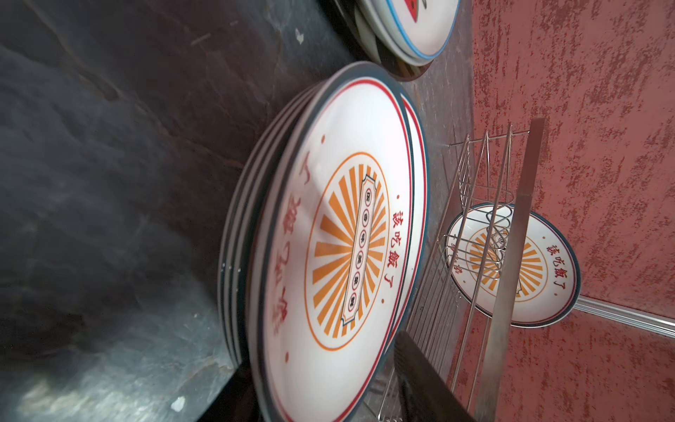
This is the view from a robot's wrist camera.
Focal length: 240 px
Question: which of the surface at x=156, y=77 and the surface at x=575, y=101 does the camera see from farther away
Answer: surface at x=575, y=101

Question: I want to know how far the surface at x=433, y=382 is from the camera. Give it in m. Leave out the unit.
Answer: 0.068

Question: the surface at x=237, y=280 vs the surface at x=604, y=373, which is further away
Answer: surface at x=604, y=373

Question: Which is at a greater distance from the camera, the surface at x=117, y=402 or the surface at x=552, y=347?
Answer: surface at x=552, y=347

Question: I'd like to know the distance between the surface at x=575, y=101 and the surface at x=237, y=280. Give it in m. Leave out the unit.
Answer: 0.598

